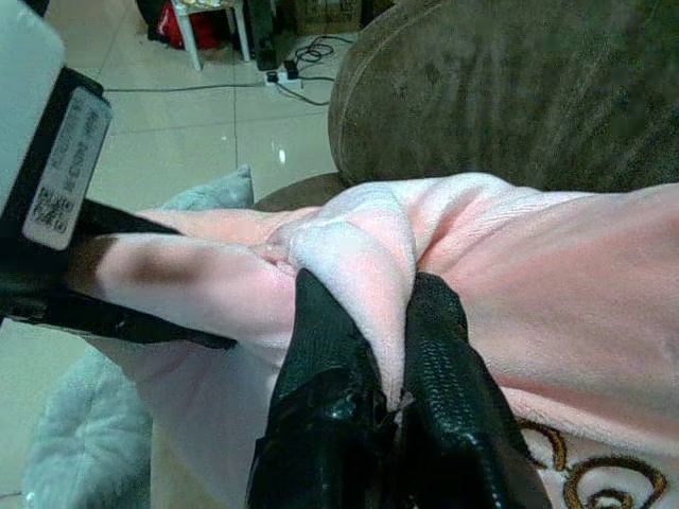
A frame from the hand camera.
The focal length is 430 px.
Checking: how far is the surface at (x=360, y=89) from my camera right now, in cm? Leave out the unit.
57
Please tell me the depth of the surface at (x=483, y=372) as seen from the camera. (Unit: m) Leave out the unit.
0.06
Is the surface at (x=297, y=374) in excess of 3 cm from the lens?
yep
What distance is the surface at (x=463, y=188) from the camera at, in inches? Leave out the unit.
5
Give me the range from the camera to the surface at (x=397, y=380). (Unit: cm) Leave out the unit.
6
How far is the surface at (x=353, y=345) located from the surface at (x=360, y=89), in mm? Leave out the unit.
554
